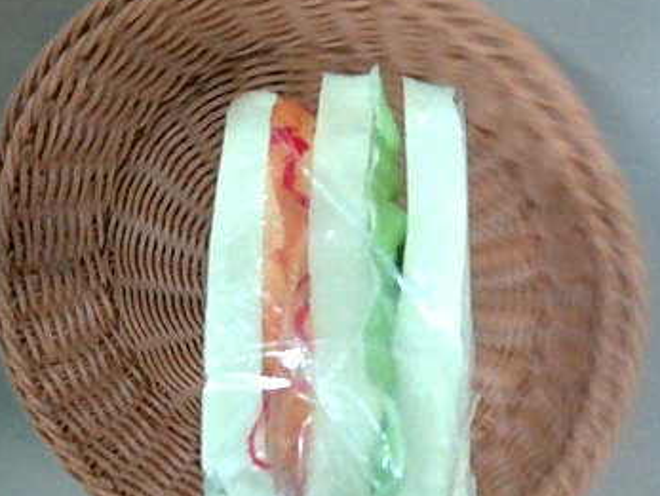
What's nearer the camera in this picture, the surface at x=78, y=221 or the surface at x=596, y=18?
the surface at x=596, y=18
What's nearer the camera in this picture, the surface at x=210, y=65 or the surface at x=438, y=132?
the surface at x=438, y=132
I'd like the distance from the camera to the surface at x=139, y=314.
about 39 cm
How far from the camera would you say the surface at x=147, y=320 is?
about 38 cm
